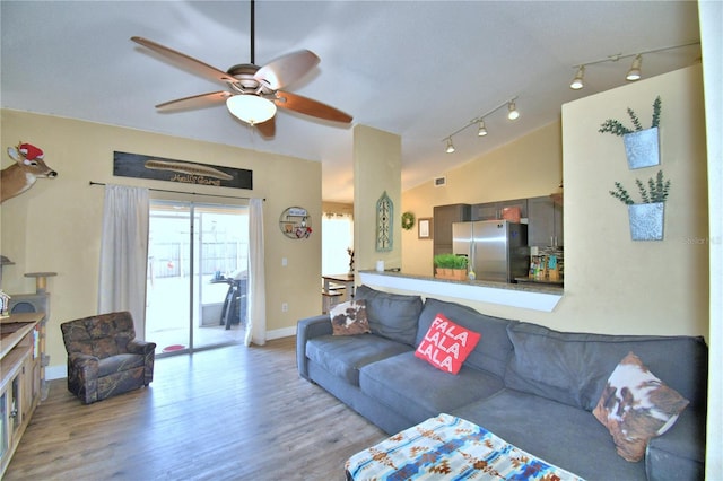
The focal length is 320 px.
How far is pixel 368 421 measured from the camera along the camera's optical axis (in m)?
2.58

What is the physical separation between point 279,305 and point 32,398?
2.72 meters

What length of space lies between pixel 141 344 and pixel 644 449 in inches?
152

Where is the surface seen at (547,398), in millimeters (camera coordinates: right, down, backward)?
(1153, 978, -1983)

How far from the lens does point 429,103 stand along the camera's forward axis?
3.78 m

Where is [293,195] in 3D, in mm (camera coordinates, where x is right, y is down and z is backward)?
(-1074, -701, -5023)

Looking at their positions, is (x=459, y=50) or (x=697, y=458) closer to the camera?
(x=697, y=458)

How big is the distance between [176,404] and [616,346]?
133 inches

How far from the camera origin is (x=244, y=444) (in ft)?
7.55

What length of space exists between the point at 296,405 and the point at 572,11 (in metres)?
3.91

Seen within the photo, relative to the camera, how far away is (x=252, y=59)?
6.65 ft

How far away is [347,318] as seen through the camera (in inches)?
133

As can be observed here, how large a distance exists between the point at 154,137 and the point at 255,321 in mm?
2712

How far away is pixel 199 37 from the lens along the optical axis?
8.02 ft

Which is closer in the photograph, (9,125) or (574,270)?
(574,270)

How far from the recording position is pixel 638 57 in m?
2.96

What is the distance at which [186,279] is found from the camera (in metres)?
4.26

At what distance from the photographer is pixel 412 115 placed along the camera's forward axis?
4000mm

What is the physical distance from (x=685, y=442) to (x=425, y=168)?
17.6 feet

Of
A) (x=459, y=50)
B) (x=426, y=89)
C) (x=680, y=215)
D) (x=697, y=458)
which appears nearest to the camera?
(x=697, y=458)

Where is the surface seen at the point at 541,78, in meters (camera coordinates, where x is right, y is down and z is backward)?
(2.02, -1.81, -3.58)

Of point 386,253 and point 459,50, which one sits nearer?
point 459,50

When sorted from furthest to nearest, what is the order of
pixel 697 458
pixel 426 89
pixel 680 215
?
pixel 426 89 → pixel 680 215 → pixel 697 458
